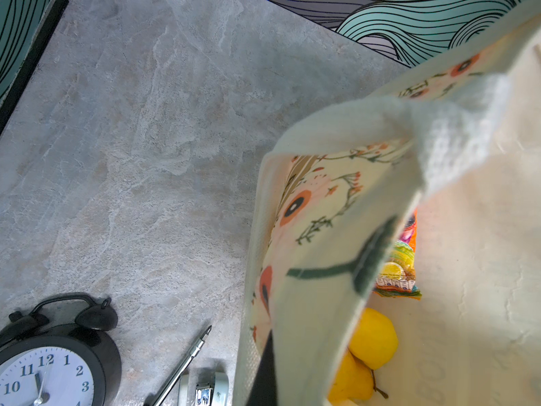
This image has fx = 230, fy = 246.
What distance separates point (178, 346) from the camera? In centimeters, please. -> About 26.7 centimeters
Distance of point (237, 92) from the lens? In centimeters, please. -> About 36.7 centimeters
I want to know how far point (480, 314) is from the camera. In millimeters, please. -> About 227 millimeters
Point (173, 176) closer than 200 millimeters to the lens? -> No
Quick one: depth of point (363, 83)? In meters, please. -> About 0.446 meters
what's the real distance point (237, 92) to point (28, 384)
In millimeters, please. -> About 389 millimeters
